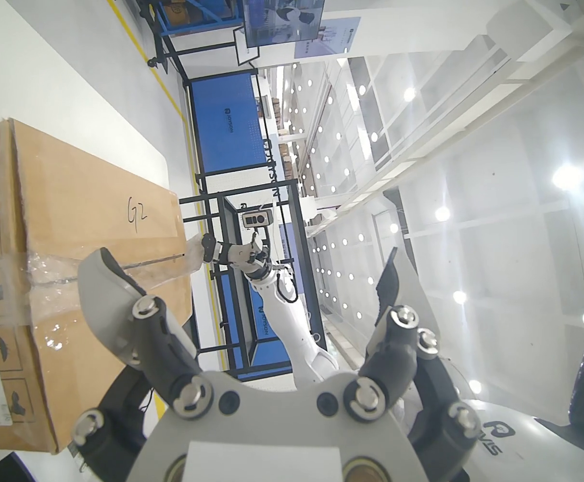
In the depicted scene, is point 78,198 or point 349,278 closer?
point 78,198

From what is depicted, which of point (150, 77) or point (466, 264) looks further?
point (466, 264)

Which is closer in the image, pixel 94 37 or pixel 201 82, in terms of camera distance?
pixel 94 37

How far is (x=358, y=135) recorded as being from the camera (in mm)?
5372

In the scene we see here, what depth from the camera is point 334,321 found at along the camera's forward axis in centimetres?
661.9

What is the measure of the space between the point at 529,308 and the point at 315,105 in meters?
5.631

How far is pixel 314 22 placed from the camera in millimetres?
2366

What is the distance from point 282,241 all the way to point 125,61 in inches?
100.18

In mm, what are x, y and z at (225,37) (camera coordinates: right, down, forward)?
(-852, -2632, 2799)

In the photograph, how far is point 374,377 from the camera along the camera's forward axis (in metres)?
0.066

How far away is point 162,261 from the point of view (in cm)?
33.2

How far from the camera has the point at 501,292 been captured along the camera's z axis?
3.773m

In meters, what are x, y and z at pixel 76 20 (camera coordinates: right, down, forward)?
(-1.289, -1.327, 1.139)

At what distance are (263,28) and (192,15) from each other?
986mm

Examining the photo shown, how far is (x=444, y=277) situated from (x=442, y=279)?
56mm

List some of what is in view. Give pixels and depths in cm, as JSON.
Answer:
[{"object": "box", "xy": [59, 226], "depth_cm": 16.5}]

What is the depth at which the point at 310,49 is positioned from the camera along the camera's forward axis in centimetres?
316.2

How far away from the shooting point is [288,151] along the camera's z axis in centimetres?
559.7
